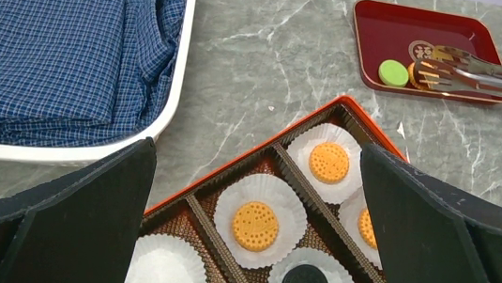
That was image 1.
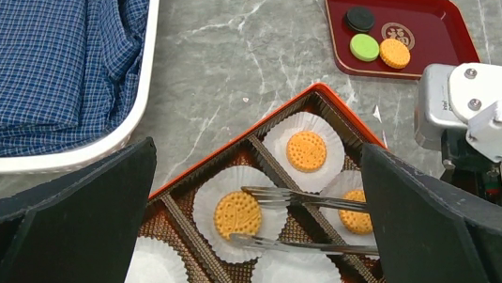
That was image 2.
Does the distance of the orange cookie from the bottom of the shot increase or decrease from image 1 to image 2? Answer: increase
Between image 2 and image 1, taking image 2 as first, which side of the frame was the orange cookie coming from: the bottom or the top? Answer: the top
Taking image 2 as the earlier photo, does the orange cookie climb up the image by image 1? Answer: no
